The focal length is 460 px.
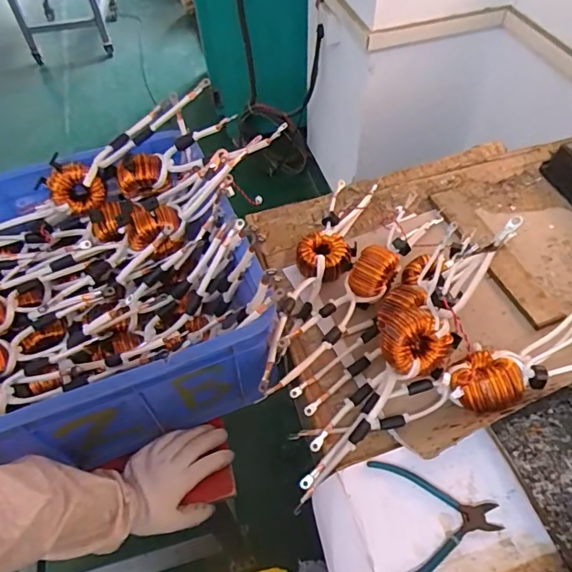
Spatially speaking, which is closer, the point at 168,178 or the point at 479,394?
the point at 479,394

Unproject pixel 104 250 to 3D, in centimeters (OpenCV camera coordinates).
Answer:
(-27.2, -5.3, 69.6)

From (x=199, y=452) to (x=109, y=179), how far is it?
1.454 ft

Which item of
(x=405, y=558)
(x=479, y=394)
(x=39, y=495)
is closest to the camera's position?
(x=39, y=495)

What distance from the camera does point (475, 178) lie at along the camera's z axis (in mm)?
857

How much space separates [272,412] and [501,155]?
2.871 feet

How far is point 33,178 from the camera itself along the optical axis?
713 mm

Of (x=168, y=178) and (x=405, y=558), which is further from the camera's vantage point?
(x=168, y=178)

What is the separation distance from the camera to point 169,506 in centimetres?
58.3

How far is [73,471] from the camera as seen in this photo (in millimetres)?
520

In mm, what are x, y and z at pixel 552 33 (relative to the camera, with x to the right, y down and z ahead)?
(617, -585, 1073)

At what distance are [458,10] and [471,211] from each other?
0.642 m

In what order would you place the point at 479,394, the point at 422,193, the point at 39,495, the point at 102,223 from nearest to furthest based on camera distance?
the point at 39,495 → the point at 479,394 → the point at 102,223 → the point at 422,193

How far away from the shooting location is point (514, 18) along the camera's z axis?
113.7cm

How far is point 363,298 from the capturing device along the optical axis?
663 millimetres

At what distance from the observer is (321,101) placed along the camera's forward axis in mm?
1615

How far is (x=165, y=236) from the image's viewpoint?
2.168 feet

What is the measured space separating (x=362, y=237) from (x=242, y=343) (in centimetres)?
35.1

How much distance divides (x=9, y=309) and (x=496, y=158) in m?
0.857

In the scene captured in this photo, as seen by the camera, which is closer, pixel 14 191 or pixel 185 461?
pixel 185 461

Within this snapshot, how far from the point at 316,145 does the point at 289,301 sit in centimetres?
128.7

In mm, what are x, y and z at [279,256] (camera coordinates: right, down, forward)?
(-10, -50, 777)

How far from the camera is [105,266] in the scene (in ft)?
2.217
